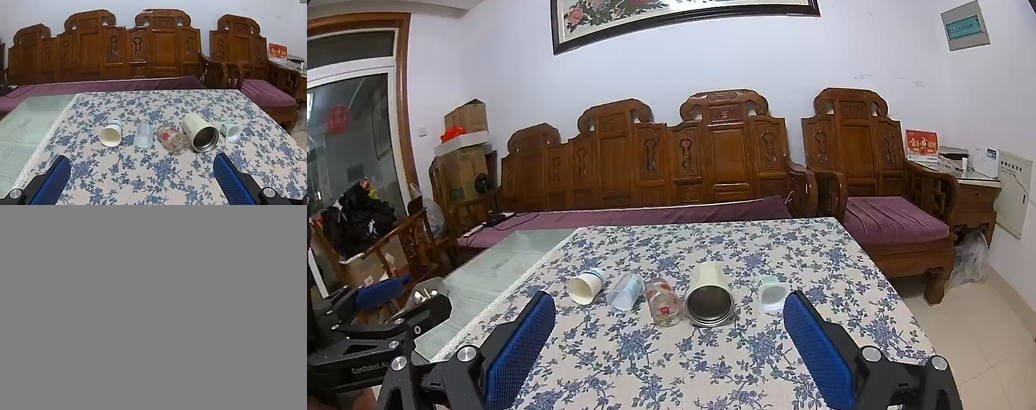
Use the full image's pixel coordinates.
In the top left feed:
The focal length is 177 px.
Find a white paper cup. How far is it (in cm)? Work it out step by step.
Location: (111, 134)
Edge pixels: (104, 127), (120, 142)
Span in pixels = sqrt((120 - 104)**2 + (142 - 127)**2) = 22 px
Real span ~ 6.9 cm
Depth = focal length * real span / span in pixels = 177 * 6.9 / 22 = 55.5 cm
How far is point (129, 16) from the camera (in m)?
1.503
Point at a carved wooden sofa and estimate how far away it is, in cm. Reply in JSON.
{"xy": [113, 54], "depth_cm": 156.9}
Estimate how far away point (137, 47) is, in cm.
155.4
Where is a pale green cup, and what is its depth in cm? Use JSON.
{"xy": [230, 130], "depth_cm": 53.9}
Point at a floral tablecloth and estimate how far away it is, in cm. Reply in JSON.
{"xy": [142, 198], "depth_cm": 37.5}
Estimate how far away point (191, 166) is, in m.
0.463
